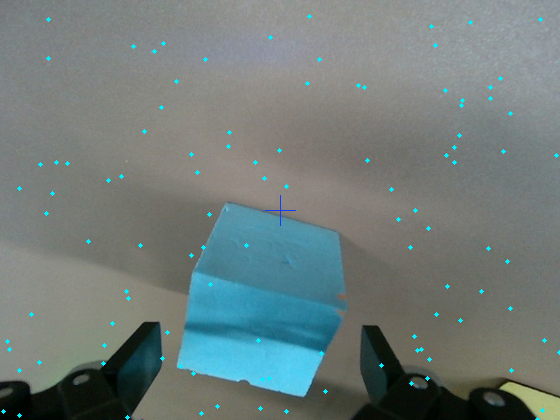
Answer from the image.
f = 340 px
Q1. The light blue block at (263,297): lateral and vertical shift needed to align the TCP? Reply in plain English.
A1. 0.1 in right and 1.3 in up, roughly.

